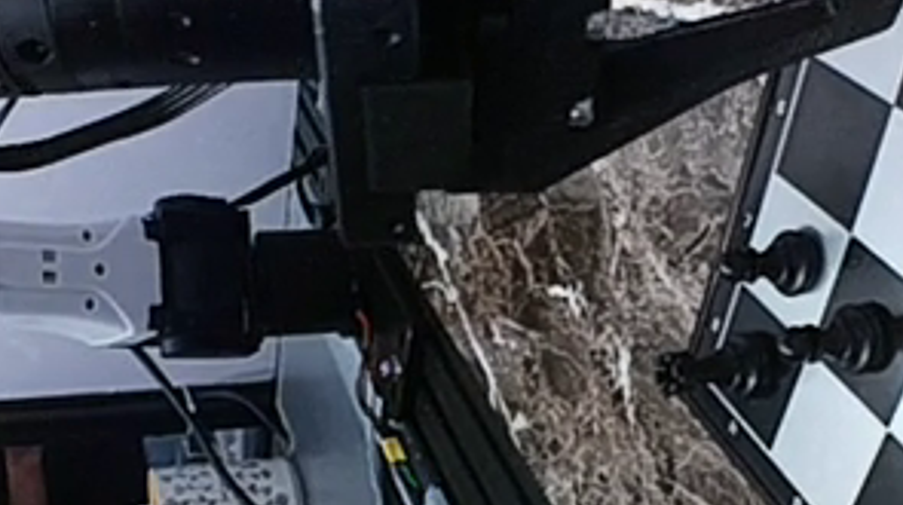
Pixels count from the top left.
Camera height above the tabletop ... 0.183m.
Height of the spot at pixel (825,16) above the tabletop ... 0.058m.
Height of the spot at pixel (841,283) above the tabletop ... 0.017m.
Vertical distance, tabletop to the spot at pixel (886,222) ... 0.018m.
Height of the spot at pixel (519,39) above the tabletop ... 0.118m.
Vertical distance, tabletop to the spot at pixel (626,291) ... 0.000m.
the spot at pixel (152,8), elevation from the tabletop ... 0.168m.
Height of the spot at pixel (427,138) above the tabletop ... 0.130m.
